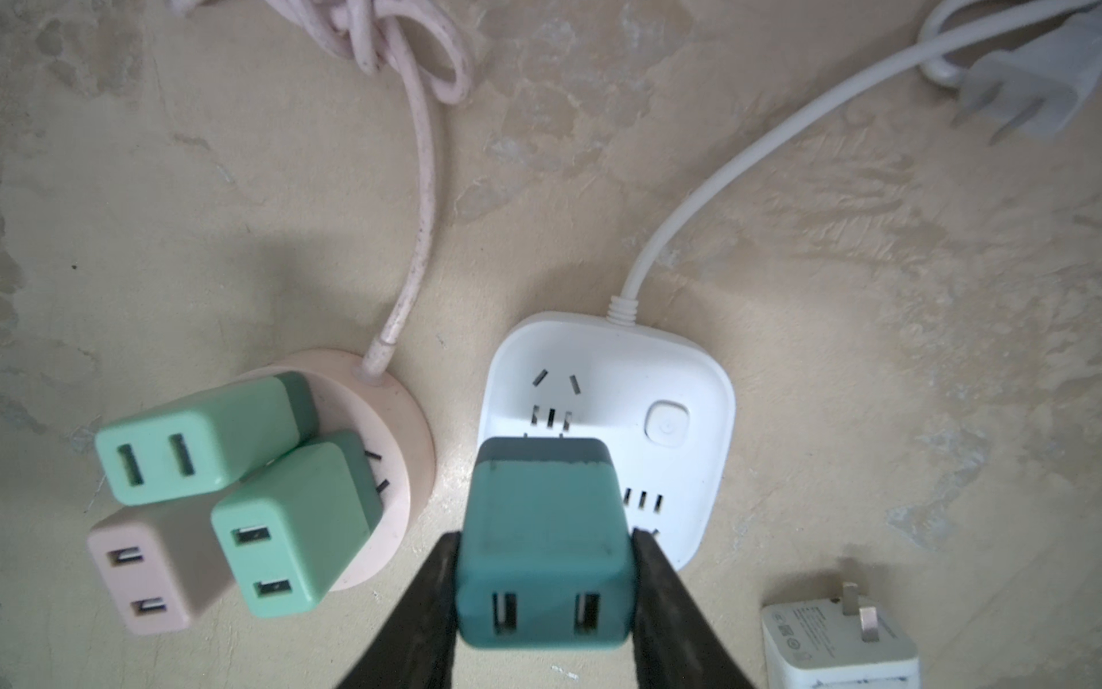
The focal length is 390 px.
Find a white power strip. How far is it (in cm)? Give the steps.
Location: (633, 388)
Opposite edges: (504, 341), (720, 478)
Span in pixels = √((720 - 504)² + (478 - 341)²) = 256 px
Real span ≈ 9.8 cm
Distance = focal length × real span / span in pixels = 390 × 9.8 / 256 = 14.9 cm
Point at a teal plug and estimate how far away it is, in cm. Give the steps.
Location: (545, 568)
Opposite edges: (460, 542), (630, 542)
Span in pixels = 630 - 460 = 170 px
Real span ≈ 3.8 cm
Distance = focal length × real span / span in pixels = 390 × 3.8 / 170 = 8.7 cm
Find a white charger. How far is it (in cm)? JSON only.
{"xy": [835, 644], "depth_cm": 17.2}
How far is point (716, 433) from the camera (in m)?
0.148
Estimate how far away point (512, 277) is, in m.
0.172
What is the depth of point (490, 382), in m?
0.151
